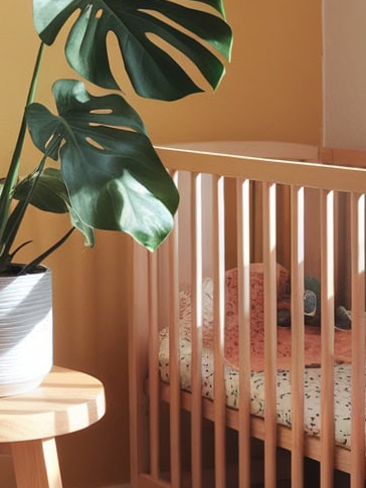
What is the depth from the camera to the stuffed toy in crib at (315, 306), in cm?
244.9
